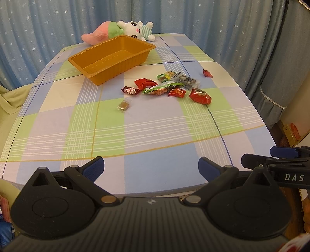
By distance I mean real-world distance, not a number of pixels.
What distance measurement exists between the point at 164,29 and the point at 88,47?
495 mm

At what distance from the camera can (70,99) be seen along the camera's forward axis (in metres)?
0.400

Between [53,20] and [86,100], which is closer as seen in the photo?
[86,100]

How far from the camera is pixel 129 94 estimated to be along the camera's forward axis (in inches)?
15.88

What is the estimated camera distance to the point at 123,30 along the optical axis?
605 mm

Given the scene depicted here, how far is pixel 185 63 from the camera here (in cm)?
52.0

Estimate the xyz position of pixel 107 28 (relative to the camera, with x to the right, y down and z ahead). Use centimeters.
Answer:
(-20.8, -45.2, 56.4)

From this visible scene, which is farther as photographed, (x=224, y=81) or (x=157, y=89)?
(x=224, y=81)

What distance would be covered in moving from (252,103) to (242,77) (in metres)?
0.301

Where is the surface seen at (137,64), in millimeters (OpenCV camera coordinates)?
(-51, -216, 504)

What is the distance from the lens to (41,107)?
38.2cm

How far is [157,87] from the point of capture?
1.232 ft

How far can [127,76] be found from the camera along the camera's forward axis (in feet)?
1.520

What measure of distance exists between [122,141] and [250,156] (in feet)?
0.811

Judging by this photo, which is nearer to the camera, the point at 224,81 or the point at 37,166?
the point at 37,166

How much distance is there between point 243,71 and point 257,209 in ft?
4.861

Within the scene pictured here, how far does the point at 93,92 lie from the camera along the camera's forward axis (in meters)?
0.416
